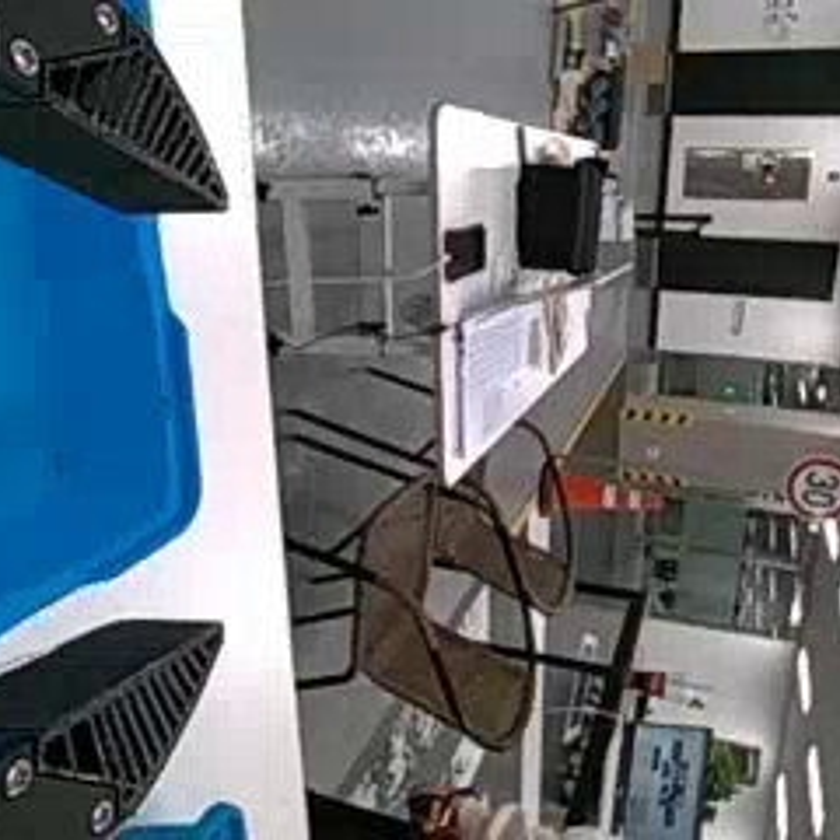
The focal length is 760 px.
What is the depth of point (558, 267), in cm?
149.3
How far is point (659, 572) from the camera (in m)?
10.456
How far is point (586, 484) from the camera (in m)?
5.012
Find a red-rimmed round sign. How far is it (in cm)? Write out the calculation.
Pixel: (824, 488)
Endpoints: (822, 456), (822, 516)
Span in pixels = 516 − 456 = 60 px
Real span ≈ 39.7 cm
Distance from the camera = focal length × real span ÷ span in pixels = 760 × 39.7 ÷ 60 = 502.9 cm
